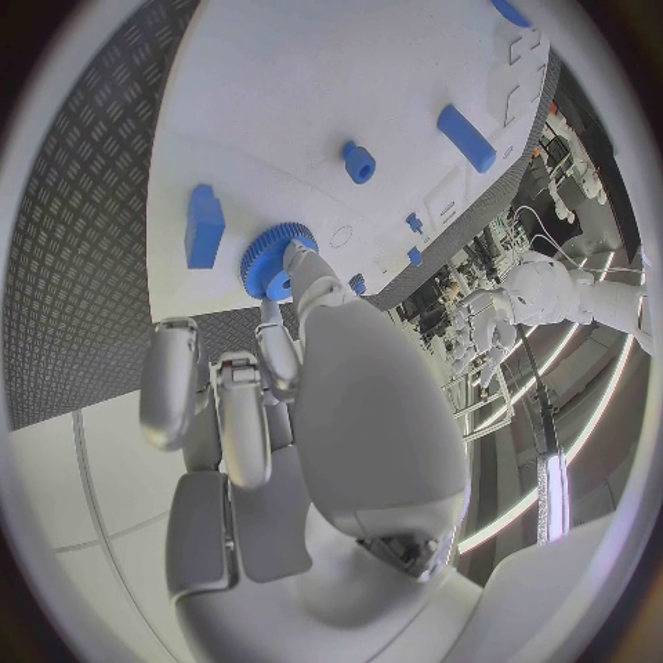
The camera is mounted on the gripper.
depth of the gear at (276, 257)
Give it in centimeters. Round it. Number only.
12

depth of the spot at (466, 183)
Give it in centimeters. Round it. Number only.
18

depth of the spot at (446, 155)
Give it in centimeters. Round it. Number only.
12

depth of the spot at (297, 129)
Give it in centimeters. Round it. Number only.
7

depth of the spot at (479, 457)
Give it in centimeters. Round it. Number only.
201

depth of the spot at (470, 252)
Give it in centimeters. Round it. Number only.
65

